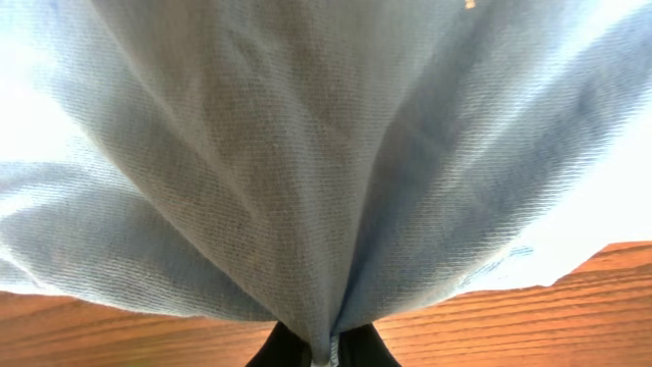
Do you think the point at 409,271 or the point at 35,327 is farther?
the point at 35,327

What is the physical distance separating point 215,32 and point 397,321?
0.465ft

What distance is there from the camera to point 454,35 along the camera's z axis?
89mm

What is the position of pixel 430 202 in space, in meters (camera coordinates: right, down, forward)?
(0.031, 0.005, 0.101)

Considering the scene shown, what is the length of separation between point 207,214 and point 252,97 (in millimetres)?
37

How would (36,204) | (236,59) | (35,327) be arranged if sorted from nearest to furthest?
(236,59), (36,204), (35,327)

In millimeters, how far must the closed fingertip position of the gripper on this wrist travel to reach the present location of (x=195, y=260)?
45

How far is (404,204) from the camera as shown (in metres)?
0.100

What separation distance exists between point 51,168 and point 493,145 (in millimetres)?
143

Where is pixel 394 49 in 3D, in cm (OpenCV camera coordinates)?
(1.8, -3.7, 9.0)

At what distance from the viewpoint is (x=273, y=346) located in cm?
6.1

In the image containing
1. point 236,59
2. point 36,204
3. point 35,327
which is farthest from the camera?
point 35,327

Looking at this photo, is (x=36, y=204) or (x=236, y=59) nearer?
(x=236, y=59)

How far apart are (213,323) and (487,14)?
0.528ft

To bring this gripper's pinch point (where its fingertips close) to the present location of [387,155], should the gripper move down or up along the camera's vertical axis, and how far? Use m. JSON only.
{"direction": "up", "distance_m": 0.042}

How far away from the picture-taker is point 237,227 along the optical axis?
9.5 cm

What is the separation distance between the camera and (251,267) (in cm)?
9.4

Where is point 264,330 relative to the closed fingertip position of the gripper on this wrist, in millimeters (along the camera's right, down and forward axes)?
(-29, 37, 63)

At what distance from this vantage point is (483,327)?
16.2 centimetres

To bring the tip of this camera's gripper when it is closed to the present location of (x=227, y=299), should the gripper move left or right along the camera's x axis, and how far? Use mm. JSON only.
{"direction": "left", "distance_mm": 31}

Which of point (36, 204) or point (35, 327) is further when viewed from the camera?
point (35, 327)

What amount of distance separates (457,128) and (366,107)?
2.8 centimetres

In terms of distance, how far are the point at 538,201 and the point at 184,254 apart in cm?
11.2

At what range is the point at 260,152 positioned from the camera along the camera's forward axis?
91mm

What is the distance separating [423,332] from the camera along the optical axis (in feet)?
0.535

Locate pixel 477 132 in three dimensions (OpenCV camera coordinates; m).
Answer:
(0.044, -0.016, 0.098)

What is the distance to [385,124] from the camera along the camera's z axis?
97mm
